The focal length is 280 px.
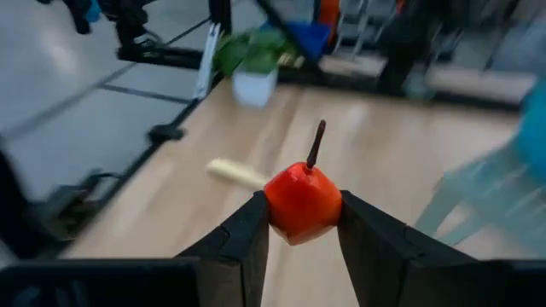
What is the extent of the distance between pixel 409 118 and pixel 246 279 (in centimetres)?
52.5

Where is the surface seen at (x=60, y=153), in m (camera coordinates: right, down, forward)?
(-1.224, -0.006, 1.578)

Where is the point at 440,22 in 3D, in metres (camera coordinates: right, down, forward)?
(0.226, -0.180, 0.373)

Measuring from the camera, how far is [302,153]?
0.430 m

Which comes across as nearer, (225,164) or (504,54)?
(225,164)

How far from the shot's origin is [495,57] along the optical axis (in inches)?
81.29

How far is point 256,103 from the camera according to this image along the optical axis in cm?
52.5

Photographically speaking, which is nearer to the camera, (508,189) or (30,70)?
(508,189)

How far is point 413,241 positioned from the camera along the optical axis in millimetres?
65

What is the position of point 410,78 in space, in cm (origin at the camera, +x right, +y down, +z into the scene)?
(27.0, -15.2, 54.6)

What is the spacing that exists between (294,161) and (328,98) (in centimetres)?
20.3

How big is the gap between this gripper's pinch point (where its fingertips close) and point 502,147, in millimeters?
197

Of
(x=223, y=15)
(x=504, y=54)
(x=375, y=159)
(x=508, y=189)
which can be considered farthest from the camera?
(x=504, y=54)

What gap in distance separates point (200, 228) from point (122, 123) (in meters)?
1.781

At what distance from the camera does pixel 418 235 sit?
2.69 inches

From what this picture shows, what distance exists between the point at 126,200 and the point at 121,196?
0.037 feet

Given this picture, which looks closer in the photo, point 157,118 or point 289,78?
point 289,78

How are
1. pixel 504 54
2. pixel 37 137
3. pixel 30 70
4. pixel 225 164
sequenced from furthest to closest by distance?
1. pixel 30 70
2. pixel 504 54
3. pixel 37 137
4. pixel 225 164

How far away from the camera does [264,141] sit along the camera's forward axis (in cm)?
44.9

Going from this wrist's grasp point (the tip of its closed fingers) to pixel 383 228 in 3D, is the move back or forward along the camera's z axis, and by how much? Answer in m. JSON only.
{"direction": "back", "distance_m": 0.037}

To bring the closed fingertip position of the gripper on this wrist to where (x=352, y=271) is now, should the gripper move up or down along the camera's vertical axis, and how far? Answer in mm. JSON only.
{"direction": "down", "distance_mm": 19}

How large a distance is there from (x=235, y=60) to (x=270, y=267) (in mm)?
319

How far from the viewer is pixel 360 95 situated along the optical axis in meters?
0.569

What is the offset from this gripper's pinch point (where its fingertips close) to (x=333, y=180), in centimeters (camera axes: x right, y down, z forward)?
(7.2, 1.7, 28.0)

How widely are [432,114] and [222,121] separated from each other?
0.391 metres

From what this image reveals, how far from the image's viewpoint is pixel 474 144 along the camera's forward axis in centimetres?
45.8

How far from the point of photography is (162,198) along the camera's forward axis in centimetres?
35.7
